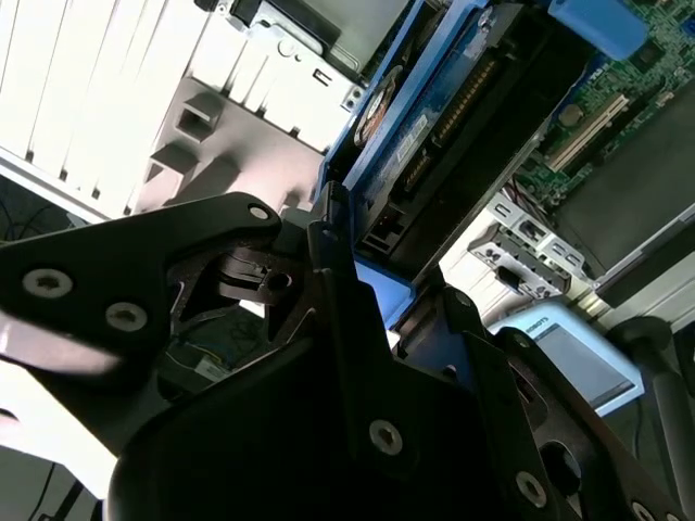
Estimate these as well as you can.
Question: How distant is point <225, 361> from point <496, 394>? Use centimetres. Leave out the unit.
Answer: 172.0

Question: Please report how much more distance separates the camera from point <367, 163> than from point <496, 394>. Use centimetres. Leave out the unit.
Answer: 6.5

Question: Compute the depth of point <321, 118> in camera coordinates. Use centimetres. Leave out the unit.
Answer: 43.6

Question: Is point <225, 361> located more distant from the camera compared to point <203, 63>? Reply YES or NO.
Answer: YES.

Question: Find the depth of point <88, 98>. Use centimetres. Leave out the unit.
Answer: 44.2

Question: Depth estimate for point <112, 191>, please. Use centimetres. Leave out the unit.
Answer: 49.7

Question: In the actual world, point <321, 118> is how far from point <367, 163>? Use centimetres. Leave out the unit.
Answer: 30.5

